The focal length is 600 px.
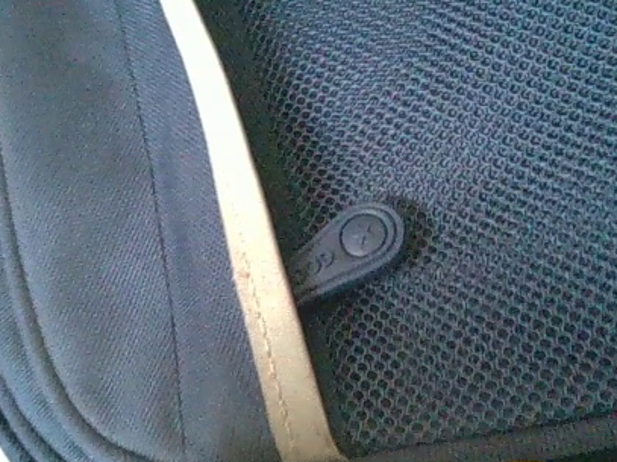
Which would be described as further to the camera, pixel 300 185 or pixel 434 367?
pixel 300 185

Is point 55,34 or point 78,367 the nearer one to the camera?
point 78,367

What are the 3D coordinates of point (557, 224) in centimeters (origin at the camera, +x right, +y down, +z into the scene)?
(3.8, -0.1, 9.0)

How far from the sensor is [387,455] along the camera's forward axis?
0.09 metres

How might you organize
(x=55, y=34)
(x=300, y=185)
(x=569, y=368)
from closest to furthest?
(x=569, y=368), (x=300, y=185), (x=55, y=34)

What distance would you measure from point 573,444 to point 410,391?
2.4 cm

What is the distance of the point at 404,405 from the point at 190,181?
2.28 inches

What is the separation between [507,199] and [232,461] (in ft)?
0.21

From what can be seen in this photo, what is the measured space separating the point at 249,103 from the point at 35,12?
67 millimetres

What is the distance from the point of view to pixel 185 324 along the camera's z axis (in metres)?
0.11

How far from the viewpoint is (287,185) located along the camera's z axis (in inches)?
4.39

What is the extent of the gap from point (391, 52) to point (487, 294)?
48 mm

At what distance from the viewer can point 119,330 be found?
4.60 inches

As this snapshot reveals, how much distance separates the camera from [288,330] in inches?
3.87

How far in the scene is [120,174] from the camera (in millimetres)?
128

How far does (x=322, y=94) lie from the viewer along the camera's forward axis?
0.11m

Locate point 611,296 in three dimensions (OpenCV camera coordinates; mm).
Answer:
(43, 9, 84)

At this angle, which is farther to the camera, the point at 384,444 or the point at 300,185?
the point at 300,185

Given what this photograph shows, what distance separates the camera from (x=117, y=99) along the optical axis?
0.13 metres

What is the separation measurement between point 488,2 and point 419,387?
6.5 cm

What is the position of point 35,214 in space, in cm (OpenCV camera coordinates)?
(-5.9, -0.4, 13.0)

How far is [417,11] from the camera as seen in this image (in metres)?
0.11

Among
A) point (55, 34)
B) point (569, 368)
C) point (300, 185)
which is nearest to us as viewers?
point (569, 368)
